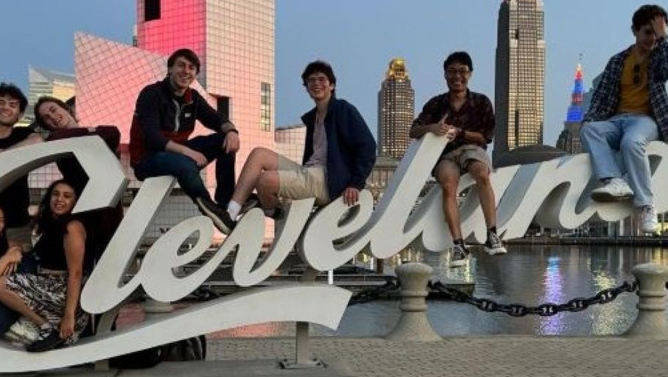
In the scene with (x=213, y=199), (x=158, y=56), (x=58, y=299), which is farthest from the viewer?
(x=158, y=56)

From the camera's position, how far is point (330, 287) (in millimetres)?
5611

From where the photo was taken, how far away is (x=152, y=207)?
5343 millimetres

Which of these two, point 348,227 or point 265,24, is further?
point 265,24

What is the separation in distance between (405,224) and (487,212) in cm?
68

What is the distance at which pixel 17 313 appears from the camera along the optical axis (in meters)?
5.33

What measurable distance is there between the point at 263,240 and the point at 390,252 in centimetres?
104

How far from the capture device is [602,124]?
625cm

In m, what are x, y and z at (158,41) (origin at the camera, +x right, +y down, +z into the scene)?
(-12.92, -10.82, 53.12)

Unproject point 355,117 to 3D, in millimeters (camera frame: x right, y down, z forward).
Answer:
(175, -589, 6028)

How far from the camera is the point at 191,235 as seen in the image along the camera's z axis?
557 centimetres

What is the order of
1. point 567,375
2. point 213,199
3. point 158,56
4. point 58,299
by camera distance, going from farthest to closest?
point 158,56 > point 567,375 > point 213,199 > point 58,299

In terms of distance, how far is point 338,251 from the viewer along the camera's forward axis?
577cm

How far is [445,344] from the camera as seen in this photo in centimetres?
1155

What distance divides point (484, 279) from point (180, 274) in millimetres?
40698

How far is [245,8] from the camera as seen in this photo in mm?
53722

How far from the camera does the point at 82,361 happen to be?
17.4 feet

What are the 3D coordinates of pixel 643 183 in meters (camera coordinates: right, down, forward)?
(2.52, -0.04, 6.00)

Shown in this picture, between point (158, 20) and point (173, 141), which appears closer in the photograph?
point (173, 141)

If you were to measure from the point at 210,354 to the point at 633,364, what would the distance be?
6.11m

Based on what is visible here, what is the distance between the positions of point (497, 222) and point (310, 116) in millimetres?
1792

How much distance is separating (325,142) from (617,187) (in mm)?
2408
